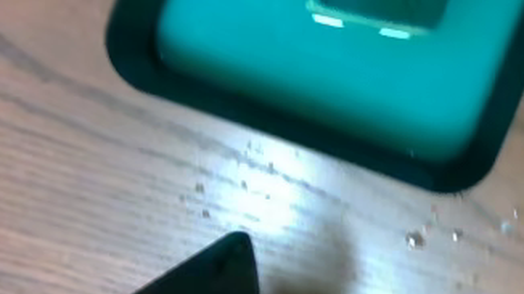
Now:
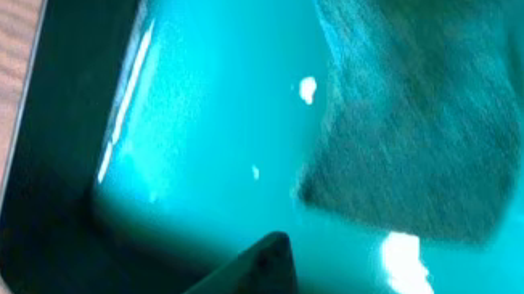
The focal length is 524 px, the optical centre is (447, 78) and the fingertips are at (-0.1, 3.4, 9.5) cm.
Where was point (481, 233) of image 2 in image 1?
[433, 21]
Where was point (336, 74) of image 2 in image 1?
out of view
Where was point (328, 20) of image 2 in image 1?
out of view
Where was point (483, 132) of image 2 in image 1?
out of view
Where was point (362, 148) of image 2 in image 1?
out of view
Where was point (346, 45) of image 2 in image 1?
out of view
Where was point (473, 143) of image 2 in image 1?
out of view
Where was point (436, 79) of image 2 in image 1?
out of view
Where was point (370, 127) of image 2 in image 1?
out of view
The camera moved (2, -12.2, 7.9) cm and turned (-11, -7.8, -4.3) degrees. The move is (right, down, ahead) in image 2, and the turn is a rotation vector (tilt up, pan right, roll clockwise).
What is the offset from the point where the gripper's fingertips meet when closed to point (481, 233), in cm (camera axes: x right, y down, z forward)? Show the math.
Same point in image 1: (433, 21)
Lens distortion: small
Corrected for the turn = (433, 21) rotated by (11, 7.8, 4.3) degrees = (514, -83)
Disparity in y = -83 − 233 = -316 px
Pixels from centre = -83 − 78 = -161 px
Depth = (focal length × move down − pixels from centre × move ahead) / disparity = (524 × (-12.2) − (-161) × 7.9) / (-316) = (-6392.8 − (-1271.9)) / (-316) = -5120.9 / (-316) = 16.2 cm
Right of the camera = (x − centre x) × depth / focal length = (481 − 447) × 16.2 / 524 = 1.1 cm
Down from the camera = (y − centre y) × depth / focal length = (233 − 78) × 16.2 / 524 = 4.8 cm
Offset = (right, down, depth) − fingertips = (1.1, 4.8, 16.2) − (-0.1, 3.4, 9.5) = (1.2, 1.4, 6.7) cm
If I closed now, would that point be between the fingertips? no
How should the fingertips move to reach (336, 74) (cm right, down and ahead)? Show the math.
Same point in image 1: out of view, so can't triangulate
Depth ≈ 15.2 cm
Right of the camera = (x − centre x) × depth / focal length = (336 − 447) × 15.2 / 524 = -3.2 cm
Down from the camera = (y − centre y) × depth / focal length = (74 − 78) × 15.2 / 524 = -0.1 cm
Offset = (right, down, depth) − fingertips = (-3.2, -0.1, 15.2) − (-0.1, 3.4, 9.5) = (-3.1, -3.5, 5.7) cm
If I closed now, would that point be between the fingertips? no
